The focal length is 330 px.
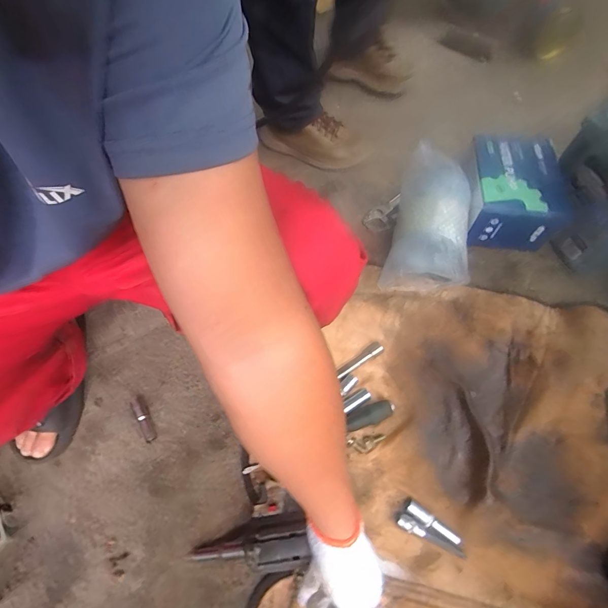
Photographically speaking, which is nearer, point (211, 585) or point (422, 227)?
point (211, 585)

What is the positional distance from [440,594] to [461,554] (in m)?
0.057

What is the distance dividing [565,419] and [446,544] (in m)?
0.264

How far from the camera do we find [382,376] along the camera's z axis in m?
0.581

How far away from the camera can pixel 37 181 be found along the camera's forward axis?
20.2 centimetres

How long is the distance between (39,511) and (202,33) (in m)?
0.700

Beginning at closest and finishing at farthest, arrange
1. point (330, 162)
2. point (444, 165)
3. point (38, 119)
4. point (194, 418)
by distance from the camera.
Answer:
point (38, 119), point (194, 418), point (444, 165), point (330, 162)

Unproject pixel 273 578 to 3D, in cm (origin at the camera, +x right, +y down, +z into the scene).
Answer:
(-4.3, 38.9, 46.5)

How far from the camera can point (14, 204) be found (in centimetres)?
23.7

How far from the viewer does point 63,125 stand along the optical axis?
18.2cm

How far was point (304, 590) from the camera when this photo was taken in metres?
0.391

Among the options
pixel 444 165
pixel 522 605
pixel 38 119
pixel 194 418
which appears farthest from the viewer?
pixel 444 165

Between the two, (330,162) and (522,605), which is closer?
(522,605)

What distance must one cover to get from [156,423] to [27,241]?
1.328 feet

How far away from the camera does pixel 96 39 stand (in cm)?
14.2

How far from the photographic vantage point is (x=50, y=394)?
480mm

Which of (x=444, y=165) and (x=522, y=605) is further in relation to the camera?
(x=444, y=165)

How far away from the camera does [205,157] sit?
17.7cm

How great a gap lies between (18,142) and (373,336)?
21.00 inches

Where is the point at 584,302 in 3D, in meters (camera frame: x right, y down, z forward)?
(0.491, -0.002, 0.574)

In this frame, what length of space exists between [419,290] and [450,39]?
3.138ft

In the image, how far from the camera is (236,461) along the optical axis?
543 millimetres

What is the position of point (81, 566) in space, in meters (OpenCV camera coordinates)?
(-0.332, 0.391, 0.489)
